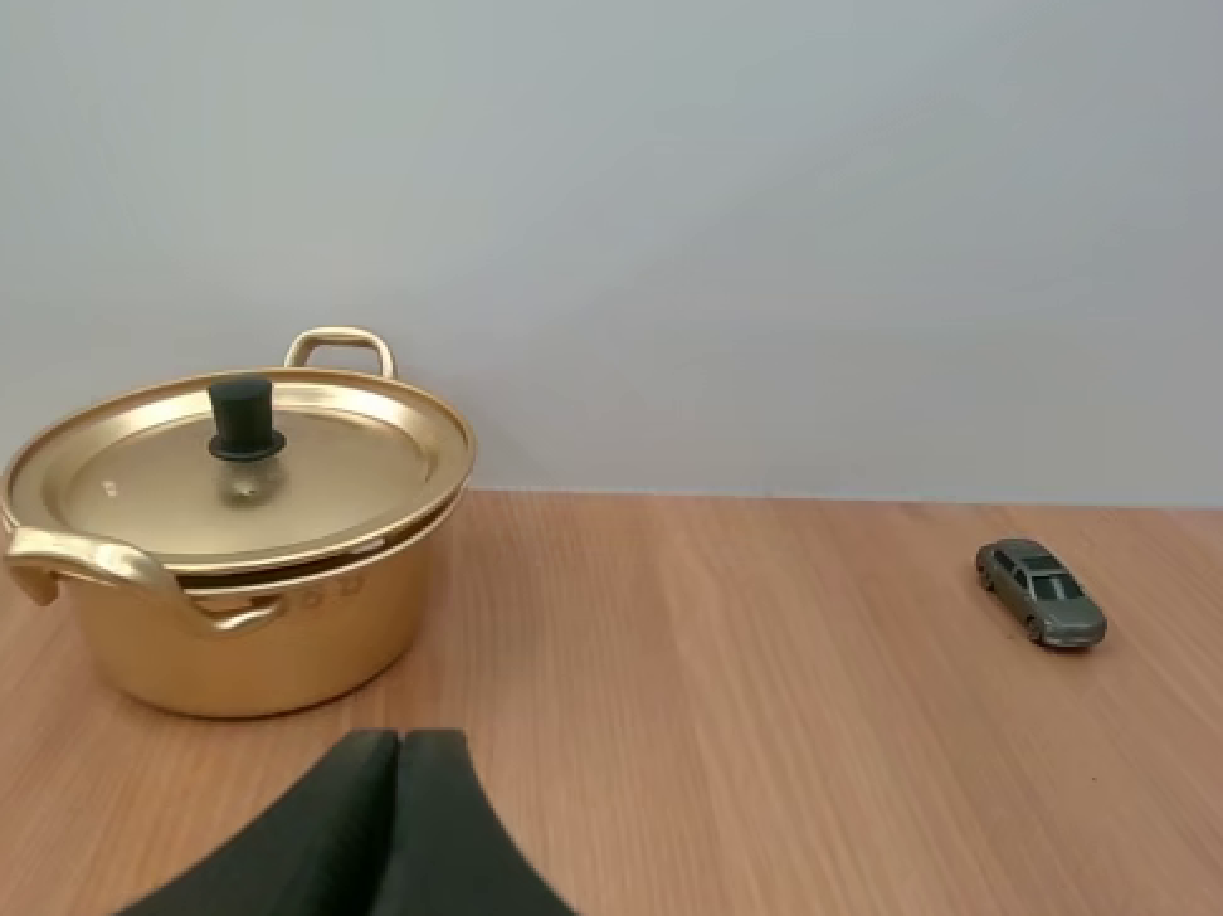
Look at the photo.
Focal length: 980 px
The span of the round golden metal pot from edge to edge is 14.5 cm.
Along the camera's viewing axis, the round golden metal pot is 32.1 cm out.
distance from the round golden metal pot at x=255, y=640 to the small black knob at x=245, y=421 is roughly 7.9 cm
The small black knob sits 34.6 cm from the camera.
